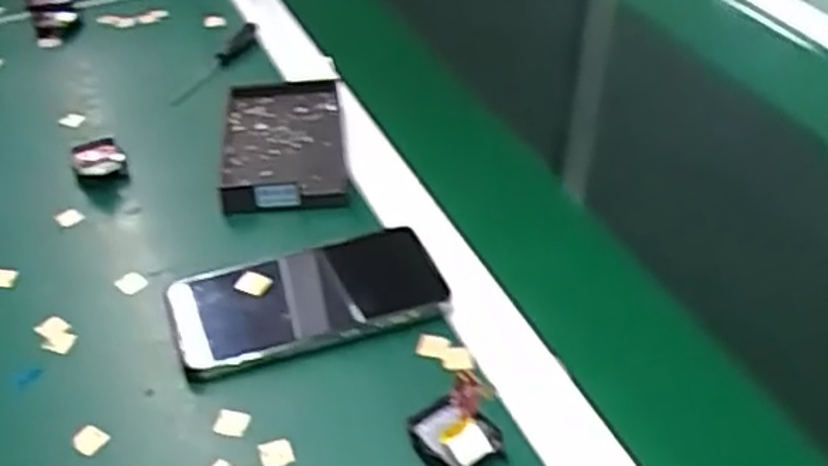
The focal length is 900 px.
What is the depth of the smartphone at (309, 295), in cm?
54.8
